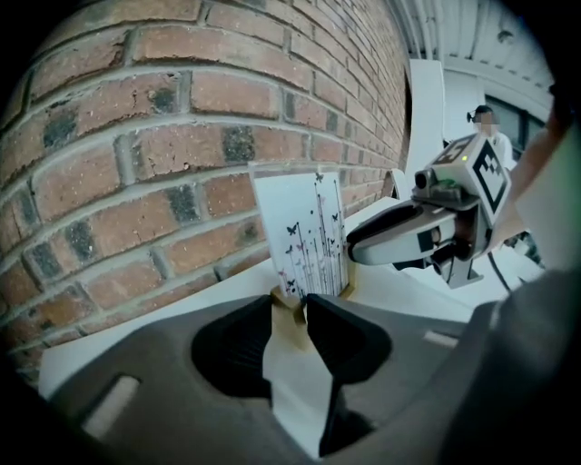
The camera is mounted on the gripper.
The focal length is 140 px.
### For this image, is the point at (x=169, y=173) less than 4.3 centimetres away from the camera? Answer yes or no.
No

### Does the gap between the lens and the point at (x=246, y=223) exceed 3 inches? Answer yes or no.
Yes

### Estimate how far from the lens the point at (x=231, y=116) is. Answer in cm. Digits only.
11.8

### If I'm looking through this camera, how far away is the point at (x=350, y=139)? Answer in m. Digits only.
0.289

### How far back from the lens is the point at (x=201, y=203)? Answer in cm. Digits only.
13.6

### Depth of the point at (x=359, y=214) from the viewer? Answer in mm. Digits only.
408

